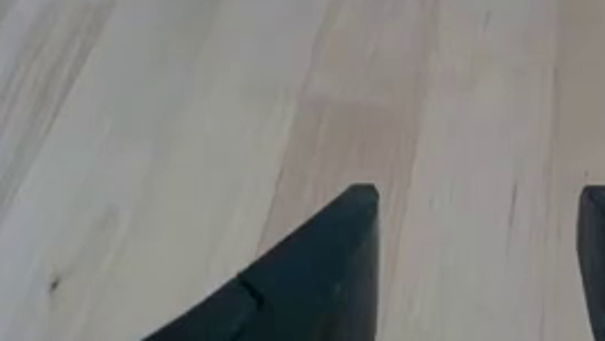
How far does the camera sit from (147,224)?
26.6 cm

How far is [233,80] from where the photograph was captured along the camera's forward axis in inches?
11.51

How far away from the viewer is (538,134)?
9.93 inches

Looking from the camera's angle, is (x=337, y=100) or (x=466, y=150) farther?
(x=337, y=100)

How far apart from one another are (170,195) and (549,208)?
0.434 feet

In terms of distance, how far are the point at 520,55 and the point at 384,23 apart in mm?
57

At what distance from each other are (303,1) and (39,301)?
150 millimetres

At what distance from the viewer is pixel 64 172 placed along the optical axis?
0.934ft

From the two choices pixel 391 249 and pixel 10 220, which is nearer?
pixel 391 249

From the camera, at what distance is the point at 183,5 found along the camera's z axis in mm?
320

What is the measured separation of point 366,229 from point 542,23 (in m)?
0.216

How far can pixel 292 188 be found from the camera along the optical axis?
26.2 cm

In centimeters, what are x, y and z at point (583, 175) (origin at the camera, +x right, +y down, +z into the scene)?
(9.6, 0.2, 24.1)

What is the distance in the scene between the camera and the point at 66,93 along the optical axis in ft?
1.003

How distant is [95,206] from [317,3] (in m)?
0.118

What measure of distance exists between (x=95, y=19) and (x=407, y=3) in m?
0.134

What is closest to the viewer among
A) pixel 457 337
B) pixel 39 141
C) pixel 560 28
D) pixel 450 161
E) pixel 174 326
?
pixel 174 326

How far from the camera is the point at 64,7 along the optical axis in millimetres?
333

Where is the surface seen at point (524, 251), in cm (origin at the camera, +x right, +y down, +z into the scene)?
(7.2, 2.6, 23.1)

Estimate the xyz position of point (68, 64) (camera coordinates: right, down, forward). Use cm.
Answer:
(-9.4, -4.4, 31.4)

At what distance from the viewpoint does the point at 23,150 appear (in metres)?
0.294

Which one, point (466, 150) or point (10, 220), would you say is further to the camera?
point (10, 220)

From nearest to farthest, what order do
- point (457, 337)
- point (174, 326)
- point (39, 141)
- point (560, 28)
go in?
1. point (174, 326)
2. point (457, 337)
3. point (560, 28)
4. point (39, 141)
